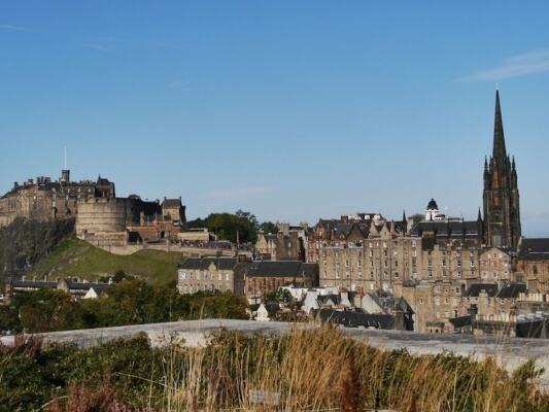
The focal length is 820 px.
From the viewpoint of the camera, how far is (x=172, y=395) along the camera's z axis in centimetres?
740

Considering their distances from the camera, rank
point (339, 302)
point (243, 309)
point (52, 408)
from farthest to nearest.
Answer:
point (339, 302) > point (243, 309) > point (52, 408)

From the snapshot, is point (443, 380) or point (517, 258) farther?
point (517, 258)

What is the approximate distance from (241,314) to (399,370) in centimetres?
4162

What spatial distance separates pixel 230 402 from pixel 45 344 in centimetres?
385

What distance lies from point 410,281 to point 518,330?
43989mm

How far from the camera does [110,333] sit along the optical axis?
476 inches

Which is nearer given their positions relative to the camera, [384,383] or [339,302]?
[384,383]

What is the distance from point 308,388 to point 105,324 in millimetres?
29370

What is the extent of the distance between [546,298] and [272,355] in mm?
53914

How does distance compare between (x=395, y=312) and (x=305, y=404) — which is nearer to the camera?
(x=305, y=404)

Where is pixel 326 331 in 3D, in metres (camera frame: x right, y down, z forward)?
(0.53, 1.28, 8.44)

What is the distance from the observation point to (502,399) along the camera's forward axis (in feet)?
21.1

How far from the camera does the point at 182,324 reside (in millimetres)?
13044

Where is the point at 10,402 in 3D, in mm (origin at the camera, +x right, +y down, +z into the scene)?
(-2435, 1812, 7574)

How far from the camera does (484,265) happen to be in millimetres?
77014

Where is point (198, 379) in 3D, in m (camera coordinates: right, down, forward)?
(-0.63, 1.43, 6.79)

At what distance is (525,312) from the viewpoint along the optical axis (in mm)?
52715

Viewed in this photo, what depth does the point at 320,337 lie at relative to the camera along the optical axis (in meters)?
8.18

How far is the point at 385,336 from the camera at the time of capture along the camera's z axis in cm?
1115

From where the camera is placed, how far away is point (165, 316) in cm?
3563

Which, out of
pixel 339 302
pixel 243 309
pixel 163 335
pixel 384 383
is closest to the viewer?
pixel 384 383

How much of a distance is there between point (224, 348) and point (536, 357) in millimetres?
3282
